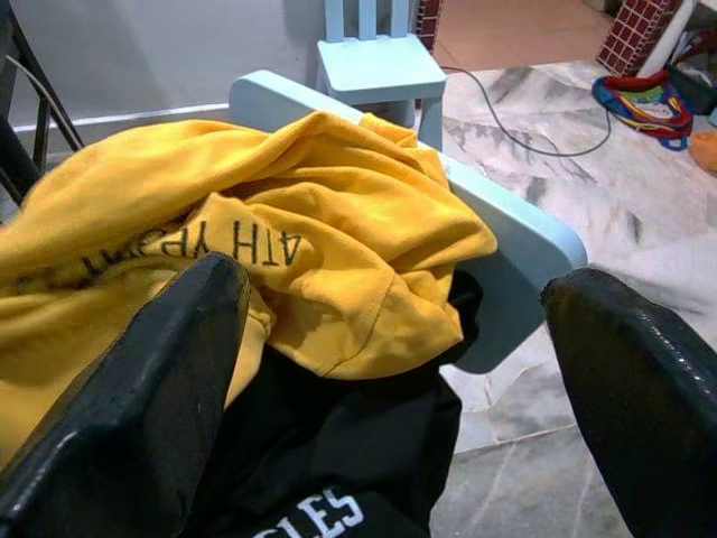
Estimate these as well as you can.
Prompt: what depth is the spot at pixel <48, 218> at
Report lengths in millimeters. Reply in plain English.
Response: The range from the camera to the spot at pixel <48, 218> is 233 mm.

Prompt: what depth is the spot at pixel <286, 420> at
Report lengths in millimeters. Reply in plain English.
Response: The range from the camera to the spot at pixel <286, 420> is 267 mm.

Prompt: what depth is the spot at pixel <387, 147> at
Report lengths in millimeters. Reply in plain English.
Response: The range from the camera to the spot at pixel <387, 147> is 307 mm.

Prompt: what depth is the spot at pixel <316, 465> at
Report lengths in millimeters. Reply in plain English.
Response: The range from the camera to the spot at pixel <316, 465> is 249 mm.

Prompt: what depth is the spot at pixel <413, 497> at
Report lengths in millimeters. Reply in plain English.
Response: The range from the camera to the spot at pixel <413, 497> is 261 mm.

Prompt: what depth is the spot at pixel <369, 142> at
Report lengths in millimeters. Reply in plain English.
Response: The range from the camera to the spot at pixel <369, 142> is 302 mm.

